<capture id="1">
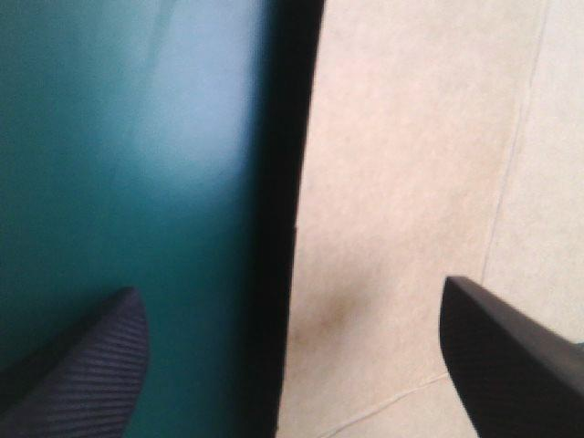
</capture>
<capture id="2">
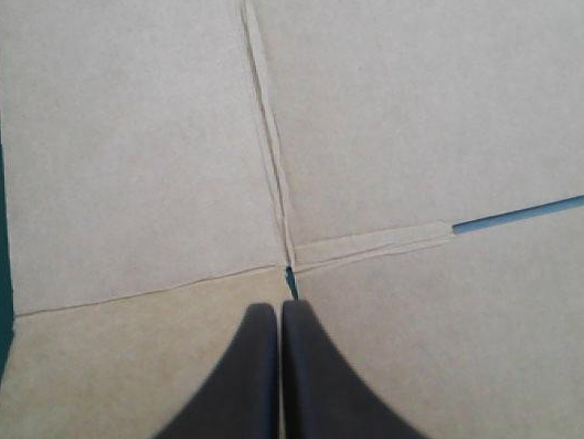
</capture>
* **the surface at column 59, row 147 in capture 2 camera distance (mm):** 203
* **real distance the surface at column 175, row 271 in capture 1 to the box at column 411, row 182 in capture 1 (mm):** 75
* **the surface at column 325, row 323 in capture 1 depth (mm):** 131
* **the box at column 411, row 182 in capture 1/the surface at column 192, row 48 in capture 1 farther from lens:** box at column 411, row 182 in capture 1
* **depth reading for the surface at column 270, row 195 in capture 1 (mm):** 130
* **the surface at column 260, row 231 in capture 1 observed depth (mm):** 131
